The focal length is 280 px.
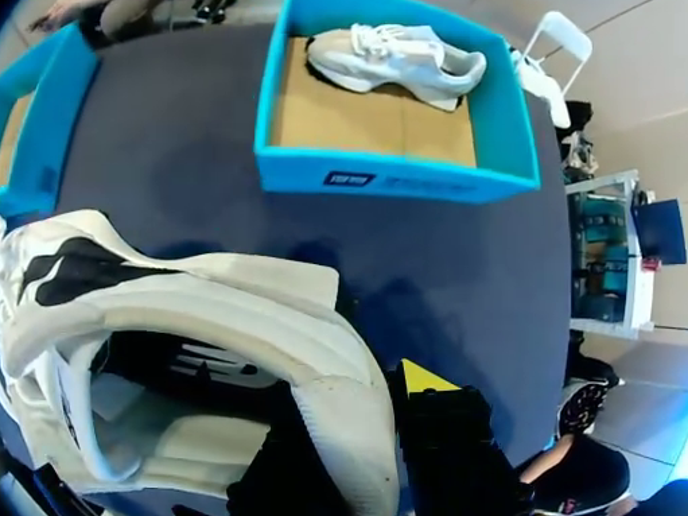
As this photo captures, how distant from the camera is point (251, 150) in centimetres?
37.5

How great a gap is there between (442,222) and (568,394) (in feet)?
4.15

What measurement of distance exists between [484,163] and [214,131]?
0.45 metres

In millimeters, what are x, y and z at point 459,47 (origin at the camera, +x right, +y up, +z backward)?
(198, 390, -385)

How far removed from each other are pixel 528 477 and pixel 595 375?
686mm

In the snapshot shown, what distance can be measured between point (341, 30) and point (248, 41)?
0.557 feet

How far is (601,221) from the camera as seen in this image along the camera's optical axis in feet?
3.28

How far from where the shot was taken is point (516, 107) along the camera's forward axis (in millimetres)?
343

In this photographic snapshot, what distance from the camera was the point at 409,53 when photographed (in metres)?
0.32

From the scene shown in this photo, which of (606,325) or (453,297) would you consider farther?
(606,325)

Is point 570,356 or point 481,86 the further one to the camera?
point 570,356

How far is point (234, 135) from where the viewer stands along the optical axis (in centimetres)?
36.9

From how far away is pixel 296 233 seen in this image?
15.29 inches

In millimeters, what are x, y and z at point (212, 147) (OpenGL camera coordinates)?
(-197, 158, -361)

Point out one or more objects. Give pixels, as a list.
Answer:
- shoe (201, 318)

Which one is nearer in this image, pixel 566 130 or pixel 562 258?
pixel 562 258

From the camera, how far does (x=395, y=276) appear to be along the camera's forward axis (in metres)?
0.42

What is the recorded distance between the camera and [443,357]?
0.44 m
